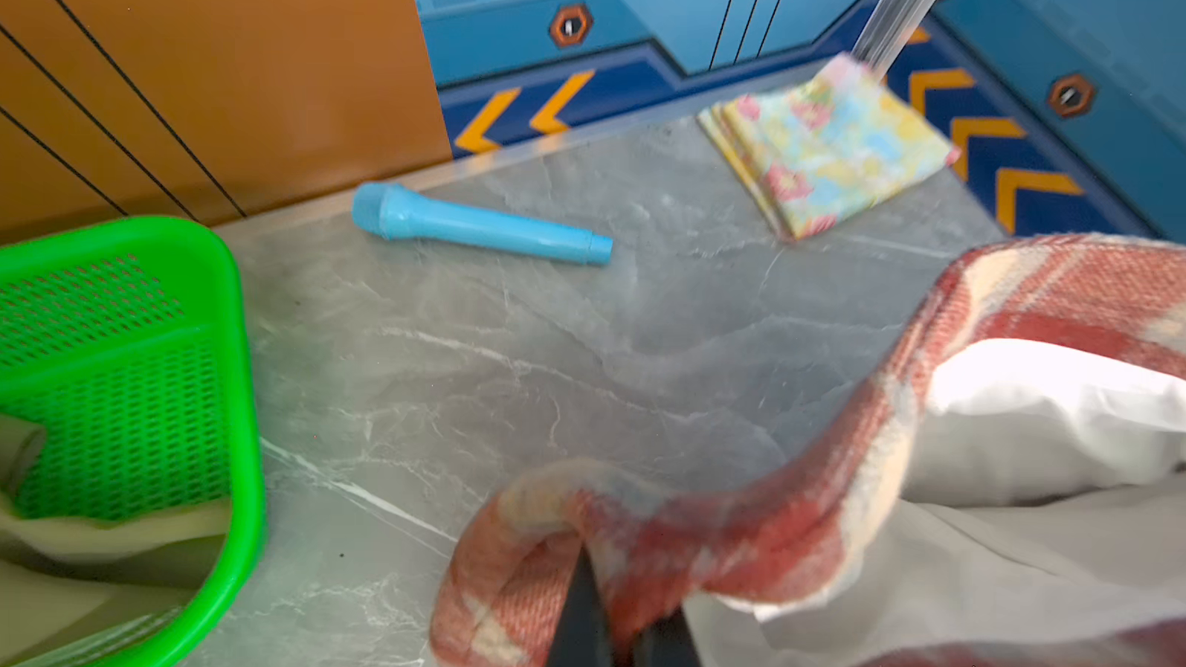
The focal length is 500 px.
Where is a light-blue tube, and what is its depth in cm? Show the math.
Location: (478, 227)
Opposite edges: (353, 202), (607, 263)
Size in pixels = sqrt((607 - 353)**2 + (263 - 202)**2) = 261 px
True size ~ 22.8 cm
Depth = focal length * true size / size in pixels = 500 * 22.8 / 261 = 43.7 cm
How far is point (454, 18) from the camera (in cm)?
42.1
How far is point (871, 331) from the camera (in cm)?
48.6
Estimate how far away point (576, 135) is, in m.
0.571
